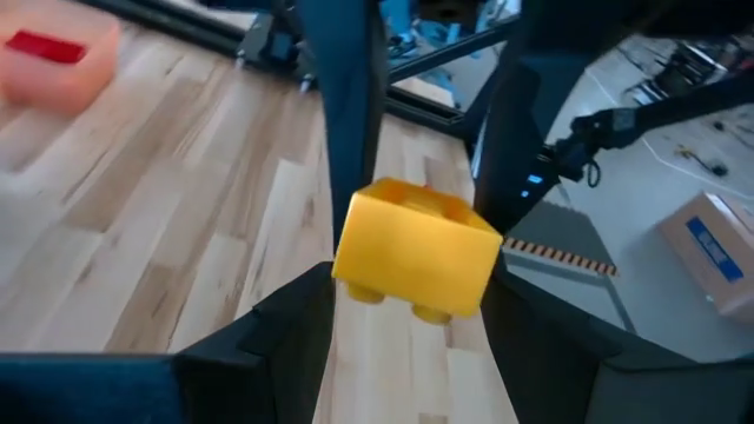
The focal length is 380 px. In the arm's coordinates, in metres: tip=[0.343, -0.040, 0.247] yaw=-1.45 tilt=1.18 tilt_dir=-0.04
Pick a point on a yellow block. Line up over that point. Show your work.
Yellow block: pixel (420, 245)
Where the gripper would land: (414, 282)
Error right in the image ≈ -0.011 m
Error up in the image ≈ -0.012 m, after correcting for the viewing angle (in raw pixels, the point is above the landing spot)
Image right, in the arm's axes = (cos(yaw), sin(yaw)) = (cos(-1.45), sin(-1.45)) = (0.121, -0.993)
Image up, in the arm's axes = (-sin(yaw), cos(yaw)) = (0.993, 0.121)
Move = error right * image right + error up * image up = -0.011 * (0.121, -0.993) + (-0.012) * (0.993, 0.121) = (-0.013, 0.009) m
Target = tip + move = (0.343, -0.040) + (-0.013, 0.009) = (0.330, -0.031) m
Distance to move = sqrt((-0.013)^2 + 0.009^2) = 0.016 m
Lined up already (within 0.02 m)? 0.016 < 0.02, so yes
